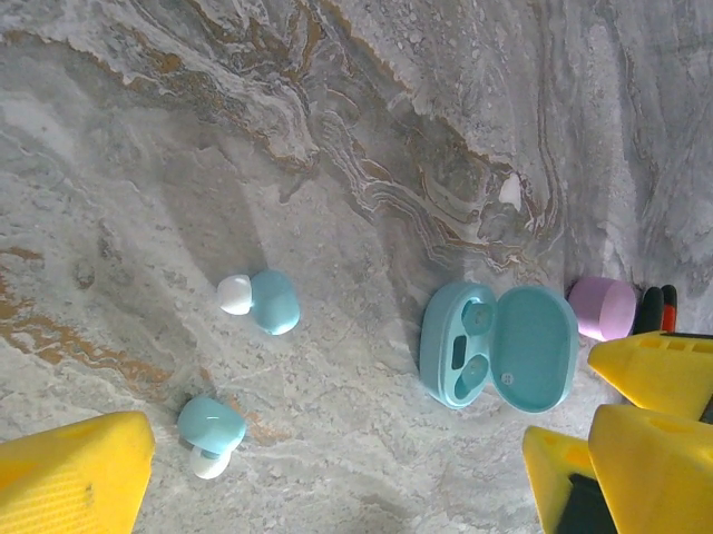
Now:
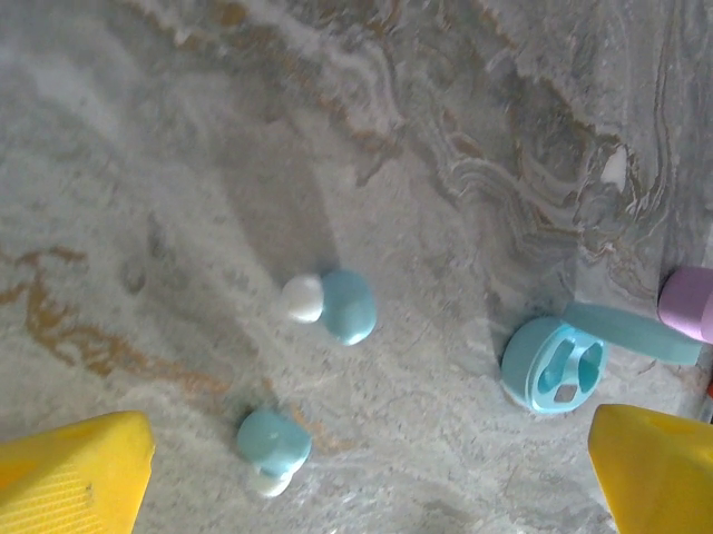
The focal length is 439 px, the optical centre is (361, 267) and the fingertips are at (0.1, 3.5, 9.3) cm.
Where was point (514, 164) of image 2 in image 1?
[418, 185]
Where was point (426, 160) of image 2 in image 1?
[340, 181]
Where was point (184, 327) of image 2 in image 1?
[129, 320]
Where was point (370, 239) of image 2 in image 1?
[294, 247]
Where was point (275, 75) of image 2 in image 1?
[207, 110]
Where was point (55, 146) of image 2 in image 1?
[18, 164]
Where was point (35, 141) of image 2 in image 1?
[1, 160]
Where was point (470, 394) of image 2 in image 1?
[397, 391]
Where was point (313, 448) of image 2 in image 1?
[250, 435]
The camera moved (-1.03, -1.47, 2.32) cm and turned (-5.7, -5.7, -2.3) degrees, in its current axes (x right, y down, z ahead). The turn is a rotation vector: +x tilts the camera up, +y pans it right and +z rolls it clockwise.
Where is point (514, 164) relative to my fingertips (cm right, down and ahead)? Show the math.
Same point in image 1: (418, 185)
Lens distortion: small
With the camera's turn undone = (418, 185) rotated by (5.7, 5.7, 2.3) degrees = (469, 140)
Disparity in x = 469 - 514 = -45 px
Pixels from centre = 469 - 361 = 108 px
Depth = (focal length · move right - pixels from centre · move ahead) / disparity = (439 · (-1.03) - 108 · 2.32) / (-45) = (-452.17 - 250.56) / (-45) = -702.73 / (-45) = 15.6 cm
Right of the camera = (x - centre x) · depth / focal length = (514 - 361) · 15.6 / 439 = 5.4 cm
Down from the camera = (y - centre y) · depth / focal length = (164 - 267) · 15.6 / 439 = -3.7 cm
From the fingertips = (right, down, depth) - fingertips = (5.4, -3.7, 15.6) - (0.1, 3.5, 9.3) = (5.3, -7.2, 6.3) cm
Would closing now pinch that exact spot? no
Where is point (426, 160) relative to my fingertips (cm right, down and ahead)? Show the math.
Same point in image 1: (340, 181)
Lens distortion: small
With the camera's turn undone = (340, 181) rotated by (5.7, 5.7, 2.3) degrees = (388, 135)
Disparity in x = 388 - 426 = -38 px
Pixels from centre = 388 - 361 = 27 px
Depth = (focal length · move right - pixels from centre · move ahead) / disparity = (439 · (-1.03) - 27 · 2.32) / (-38) = (-452.17 - 62.64) / (-38) = -514.81 / (-38) = 13.5 cm
Right of the camera = (x - centre x) · depth / focal length = (426 - 361) · 13.5 / 439 = 2.0 cm
Down from the camera = (y - centre y) · depth / focal length = (160 - 267) · 13.5 / 439 = -3.3 cm
From the fingertips = (right, down, depth) - fingertips = (2.0, -3.3, 13.5) - (0.1, 3.5, 9.3) = (1.9, -6.8, 4.2) cm
Would closing now pinch that exact spot? no
